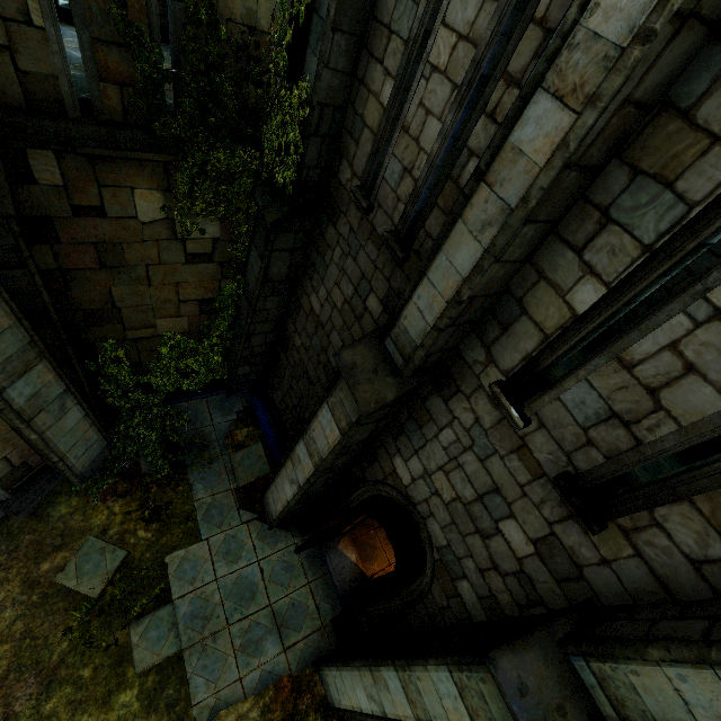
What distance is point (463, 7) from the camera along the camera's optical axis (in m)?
3.08

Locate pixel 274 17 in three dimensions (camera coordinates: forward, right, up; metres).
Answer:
(4.50, -1.08, 4.28)

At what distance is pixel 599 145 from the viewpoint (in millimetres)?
2217

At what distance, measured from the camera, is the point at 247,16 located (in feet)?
14.4

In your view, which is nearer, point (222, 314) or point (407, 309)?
point (407, 309)

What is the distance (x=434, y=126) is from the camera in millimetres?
3586

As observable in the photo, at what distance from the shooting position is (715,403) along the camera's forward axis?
2.17 metres

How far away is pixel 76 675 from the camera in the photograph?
5828 mm

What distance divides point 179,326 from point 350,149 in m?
4.98

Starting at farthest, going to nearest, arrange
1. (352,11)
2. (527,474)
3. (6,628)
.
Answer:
(6,628)
(352,11)
(527,474)

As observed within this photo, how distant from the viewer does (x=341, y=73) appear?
4387 millimetres

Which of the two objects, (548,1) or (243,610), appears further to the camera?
(243,610)

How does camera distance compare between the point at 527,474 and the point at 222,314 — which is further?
the point at 222,314

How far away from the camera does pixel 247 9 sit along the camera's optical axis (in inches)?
171

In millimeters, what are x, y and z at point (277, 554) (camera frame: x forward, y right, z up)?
(7562, -1737, -4077)

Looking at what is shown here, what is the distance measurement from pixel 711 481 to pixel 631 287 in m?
1.31

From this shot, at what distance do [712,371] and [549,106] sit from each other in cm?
188

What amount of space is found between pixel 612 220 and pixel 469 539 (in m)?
3.48

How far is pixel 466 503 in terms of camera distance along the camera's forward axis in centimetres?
411

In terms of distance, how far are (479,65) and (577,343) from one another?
2485 mm

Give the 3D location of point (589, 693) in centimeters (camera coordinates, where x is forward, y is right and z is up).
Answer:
(273, 174, -252)

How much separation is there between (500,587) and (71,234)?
24.2 feet

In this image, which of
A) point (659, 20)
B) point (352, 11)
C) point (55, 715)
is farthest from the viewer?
point (55, 715)
